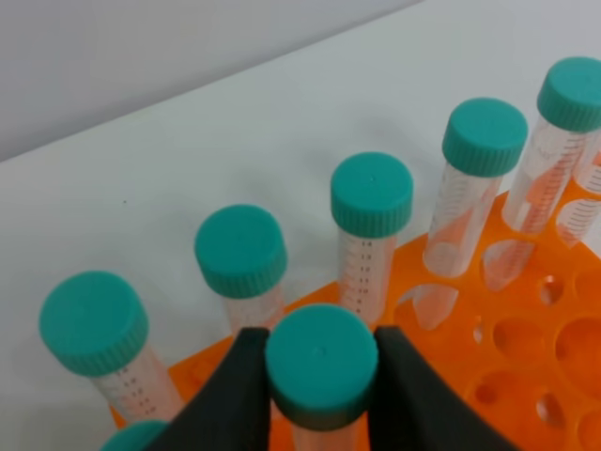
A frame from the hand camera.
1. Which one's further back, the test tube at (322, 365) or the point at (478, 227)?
the point at (478, 227)
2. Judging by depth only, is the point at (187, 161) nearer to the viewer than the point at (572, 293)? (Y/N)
N
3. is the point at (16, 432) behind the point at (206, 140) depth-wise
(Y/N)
N
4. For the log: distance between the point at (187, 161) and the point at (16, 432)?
approx. 149 millimetres
